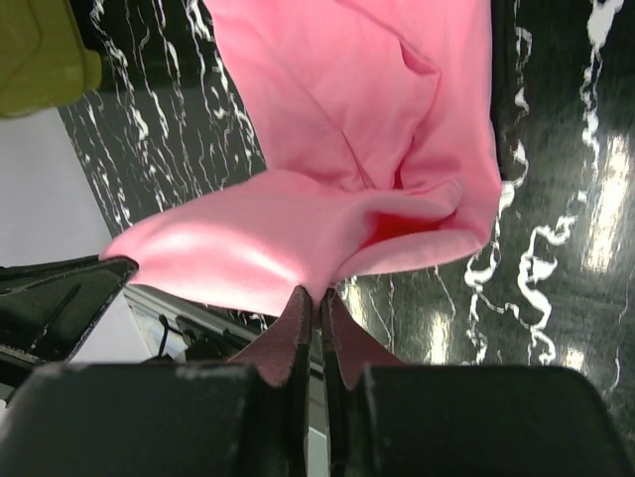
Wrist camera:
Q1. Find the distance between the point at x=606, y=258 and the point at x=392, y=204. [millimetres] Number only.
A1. 155

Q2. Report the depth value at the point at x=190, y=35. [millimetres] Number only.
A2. 372

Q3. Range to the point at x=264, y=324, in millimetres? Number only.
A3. 546

